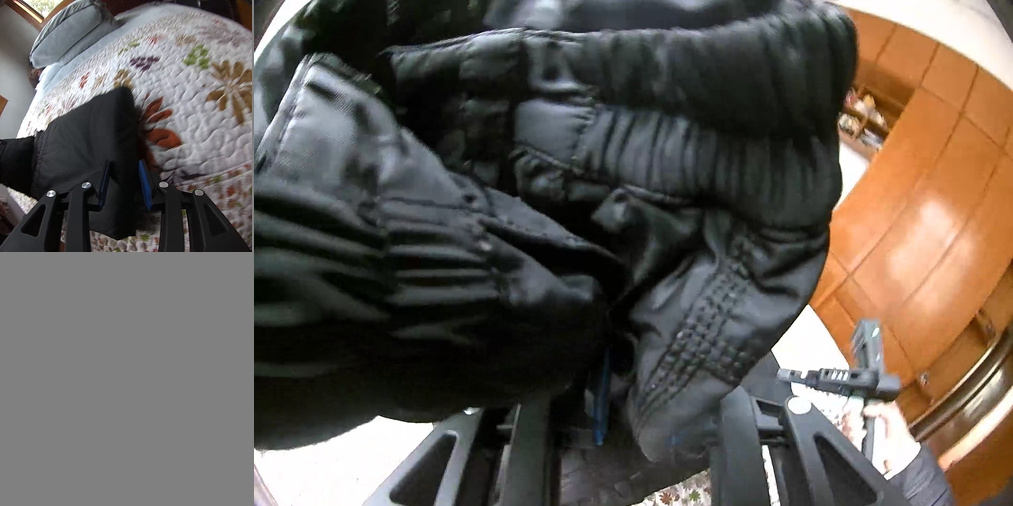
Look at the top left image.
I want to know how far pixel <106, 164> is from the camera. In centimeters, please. 10.6 cm
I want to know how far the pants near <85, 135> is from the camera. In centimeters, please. 16.6 cm
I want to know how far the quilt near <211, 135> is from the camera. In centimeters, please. 12.0 cm
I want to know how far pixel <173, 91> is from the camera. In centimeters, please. 18.2 cm
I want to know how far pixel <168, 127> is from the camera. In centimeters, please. 16.0 cm
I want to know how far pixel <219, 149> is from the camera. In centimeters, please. 10.9 cm
